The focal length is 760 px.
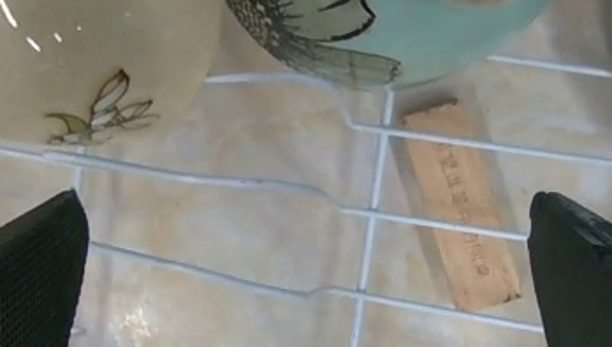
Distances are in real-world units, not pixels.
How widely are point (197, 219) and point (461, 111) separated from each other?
11.1 centimetres

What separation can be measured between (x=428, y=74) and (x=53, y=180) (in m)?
0.168

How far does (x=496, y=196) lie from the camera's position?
0.938ft

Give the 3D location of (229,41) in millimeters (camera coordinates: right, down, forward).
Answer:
(-30, -52, 295)

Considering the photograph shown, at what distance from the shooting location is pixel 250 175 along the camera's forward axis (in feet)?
0.982

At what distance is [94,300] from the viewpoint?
0.312m

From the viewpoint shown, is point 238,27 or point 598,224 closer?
point 598,224

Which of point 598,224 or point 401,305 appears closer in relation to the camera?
point 598,224

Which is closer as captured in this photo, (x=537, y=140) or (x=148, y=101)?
(x=148, y=101)

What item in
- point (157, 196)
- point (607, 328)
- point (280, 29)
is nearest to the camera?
point (607, 328)

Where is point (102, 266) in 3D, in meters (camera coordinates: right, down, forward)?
(-0.082, 0.037, 0.310)

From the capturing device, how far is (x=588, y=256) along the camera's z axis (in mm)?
118

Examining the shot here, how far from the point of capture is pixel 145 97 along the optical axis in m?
0.214

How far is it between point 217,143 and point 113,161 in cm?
4.3

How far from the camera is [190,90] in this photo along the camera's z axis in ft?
0.736

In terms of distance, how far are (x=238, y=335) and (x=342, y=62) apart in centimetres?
13.5

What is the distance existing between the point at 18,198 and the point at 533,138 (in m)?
0.206

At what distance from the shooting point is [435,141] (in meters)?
0.263

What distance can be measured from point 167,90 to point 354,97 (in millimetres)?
95

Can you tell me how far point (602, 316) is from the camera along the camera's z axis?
11.3cm

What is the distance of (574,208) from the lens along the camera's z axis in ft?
0.438

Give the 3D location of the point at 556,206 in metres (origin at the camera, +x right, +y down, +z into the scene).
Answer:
(0.045, 0.006, 0.136)

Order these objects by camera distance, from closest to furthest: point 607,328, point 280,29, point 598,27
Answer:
point 607,328 < point 280,29 < point 598,27
